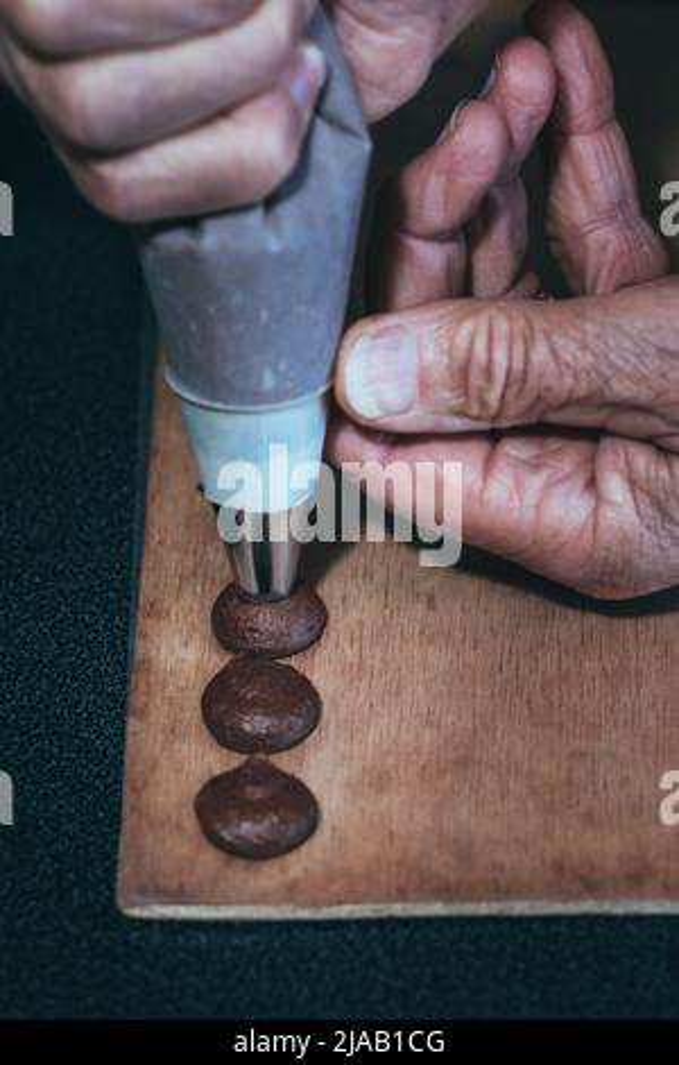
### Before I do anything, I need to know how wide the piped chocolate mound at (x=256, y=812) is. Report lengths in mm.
Approximately 28 mm.

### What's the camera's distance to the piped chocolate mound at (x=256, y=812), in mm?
Somewhere near 567 mm.

